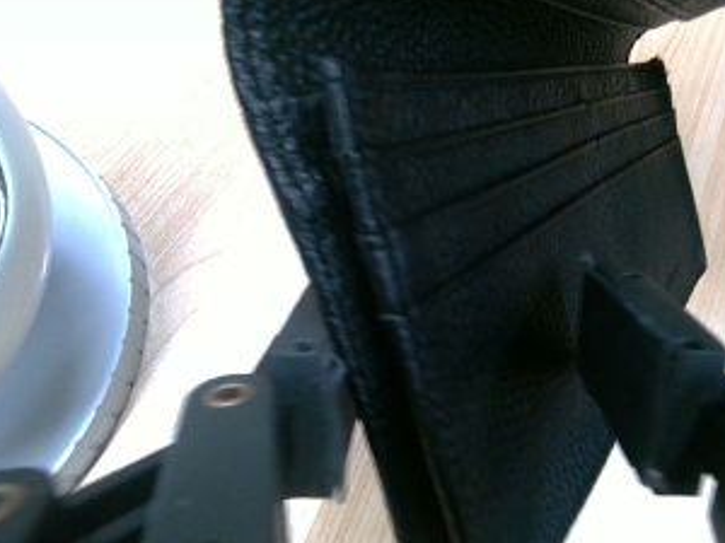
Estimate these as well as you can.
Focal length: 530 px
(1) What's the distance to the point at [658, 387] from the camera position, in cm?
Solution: Looks like 6.8 cm.
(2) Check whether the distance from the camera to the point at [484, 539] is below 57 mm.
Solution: No.
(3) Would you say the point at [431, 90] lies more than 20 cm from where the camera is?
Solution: No.
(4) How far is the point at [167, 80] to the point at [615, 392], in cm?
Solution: Looks like 20.6 cm.
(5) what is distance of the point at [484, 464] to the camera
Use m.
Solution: Somewhere near 0.094 m.
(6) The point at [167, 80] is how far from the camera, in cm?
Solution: Roughly 22.0 cm from the viewpoint.
